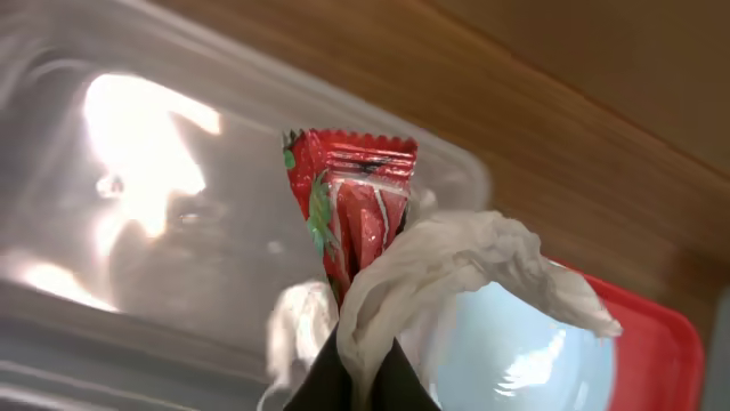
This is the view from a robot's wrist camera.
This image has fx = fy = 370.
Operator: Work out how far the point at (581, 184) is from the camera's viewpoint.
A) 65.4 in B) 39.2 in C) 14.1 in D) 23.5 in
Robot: C) 14.1 in
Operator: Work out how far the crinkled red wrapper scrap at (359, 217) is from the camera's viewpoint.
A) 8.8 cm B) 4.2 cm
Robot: A) 8.8 cm
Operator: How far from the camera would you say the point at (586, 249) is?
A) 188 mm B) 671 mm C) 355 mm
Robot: C) 355 mm
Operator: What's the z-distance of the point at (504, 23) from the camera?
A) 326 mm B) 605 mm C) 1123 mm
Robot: A) 326 mm
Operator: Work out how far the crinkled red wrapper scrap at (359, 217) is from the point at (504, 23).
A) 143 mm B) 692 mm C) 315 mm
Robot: C) 315 mm
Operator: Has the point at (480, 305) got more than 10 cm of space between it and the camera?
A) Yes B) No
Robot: A) Yes
